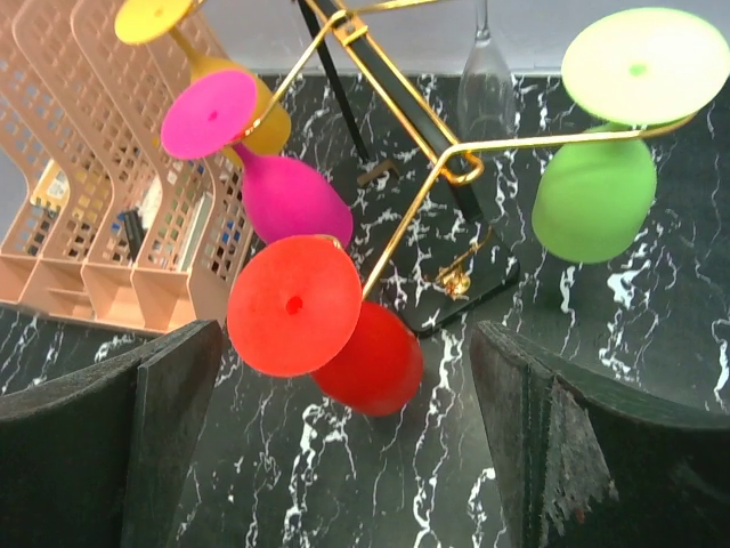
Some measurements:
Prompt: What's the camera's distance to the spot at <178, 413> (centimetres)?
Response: About 11.8 centimetres from the camera.

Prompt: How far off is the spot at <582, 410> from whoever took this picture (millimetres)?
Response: I'd say 76 millimetres.

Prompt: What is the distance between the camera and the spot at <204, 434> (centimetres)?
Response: Depth: 52.0 centimetres.

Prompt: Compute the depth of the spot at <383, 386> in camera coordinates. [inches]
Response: Estimated at 12.3 inches.

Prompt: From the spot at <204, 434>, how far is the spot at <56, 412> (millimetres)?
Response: Straight line: 495 millimetres.

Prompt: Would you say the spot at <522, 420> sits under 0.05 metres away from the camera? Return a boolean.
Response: False

